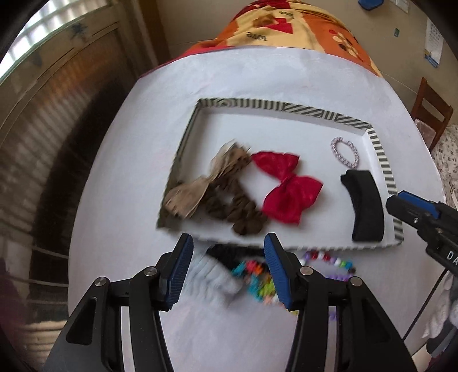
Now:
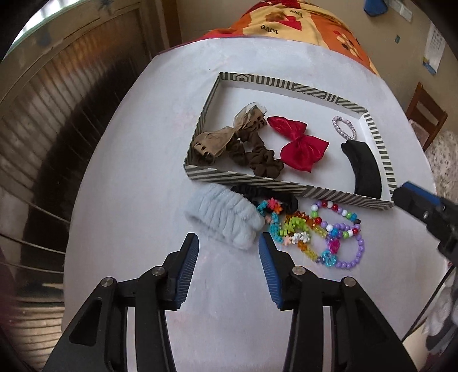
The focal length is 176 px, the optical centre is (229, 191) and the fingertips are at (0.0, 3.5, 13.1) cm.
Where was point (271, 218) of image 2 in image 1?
[251, 278]
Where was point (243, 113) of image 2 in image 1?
[221, 154]
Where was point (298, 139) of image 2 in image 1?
[286, 181]
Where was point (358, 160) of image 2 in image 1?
[359, 196]
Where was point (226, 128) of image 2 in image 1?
[200, 180]
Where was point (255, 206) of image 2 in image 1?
[229, 273]
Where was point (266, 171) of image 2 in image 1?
[246, 227]
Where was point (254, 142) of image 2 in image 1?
[233, 190]
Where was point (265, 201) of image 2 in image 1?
[243, 264]
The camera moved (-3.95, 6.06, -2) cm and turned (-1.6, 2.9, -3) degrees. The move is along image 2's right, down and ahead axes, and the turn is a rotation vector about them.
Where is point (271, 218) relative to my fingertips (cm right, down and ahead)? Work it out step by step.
Match in image 1: (251, 278)
Lens distortion: too large to triangulate
Depth by eye ≈ 20.1 cm
Right of the camera ≈ 5.0 cm
Down from the camera ≈ 3.1 cm
From the fingertips = (right, down, depth) - fingertips = (5.0, 3.1, 20.1) - (0.0, 3.5, 13.1) = (5.0, -0.4, 7.0) cm
Between the fingers? no
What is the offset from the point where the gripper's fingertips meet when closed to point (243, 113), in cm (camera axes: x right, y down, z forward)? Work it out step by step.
Match in image 1: (221, 154)
Lens distortion: too large to triangulate
Depth by eye ≈ 23.9 cm
Right of the camera ≈ 2.1 cm
Down from the camera ≈ -11.5 cm
From the fingertips = (right, down, depth) - fingertips = (2.1, -11.5, 23.9) - (0.0, 3.5, 13.1) = (2.1, -15.0, 10.8) cm
Between the fingers? no
